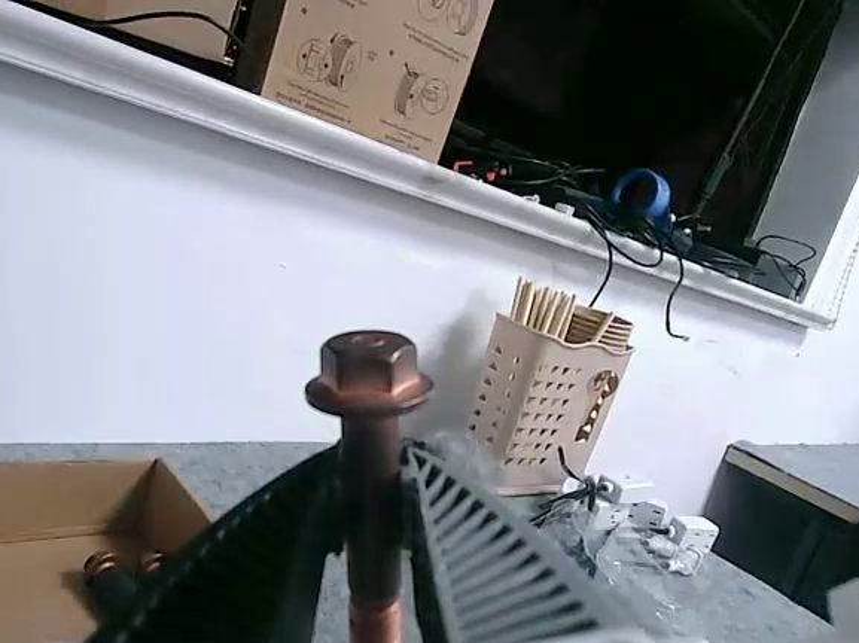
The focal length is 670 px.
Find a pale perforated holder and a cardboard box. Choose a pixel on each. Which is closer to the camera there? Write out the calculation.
Pale perforated holder: at (547, 390), depth: about 61.0 cm
Cardboard box: at (8, 532), depth: about 35.2 cm
Compare the depths: 35.2 < 61.0
Answer: cardboard box
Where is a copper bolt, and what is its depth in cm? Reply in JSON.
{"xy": [371, 383], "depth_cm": 11.4}
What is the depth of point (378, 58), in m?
0.53
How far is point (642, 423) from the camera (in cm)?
91.7
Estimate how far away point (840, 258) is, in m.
1.08
